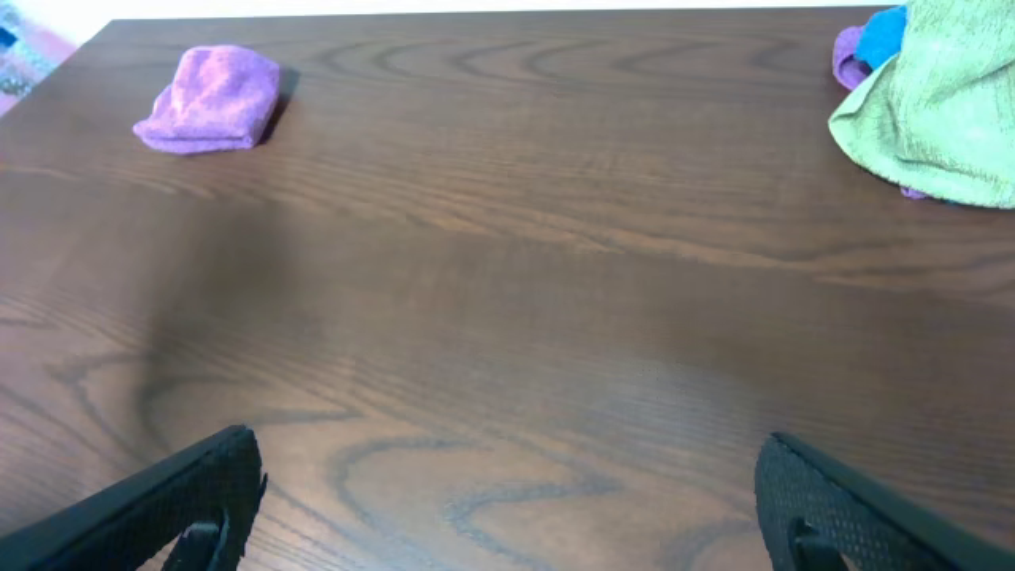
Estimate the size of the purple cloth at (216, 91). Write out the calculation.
Actual size ≈ 14.0 cm
Opposite edges: (186, 152), (239, 47)
Size in pixels = √((239 − 186)² + (152 − 47)²) = 118 px
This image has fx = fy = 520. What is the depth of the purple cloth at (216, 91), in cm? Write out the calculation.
Distance = focal length × actual size ÷ size in pixels = 520 × 14.0 ÷ 118 = 61.7 cm
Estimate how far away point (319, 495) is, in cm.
36.3
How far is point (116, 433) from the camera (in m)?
0.428
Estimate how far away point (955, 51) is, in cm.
35.0
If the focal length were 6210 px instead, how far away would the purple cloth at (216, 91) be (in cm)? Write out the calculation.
Distance = focal length × actual size ÷ size in pixels = 6210 × 14.0 ÷ 118 = 736.8 cm
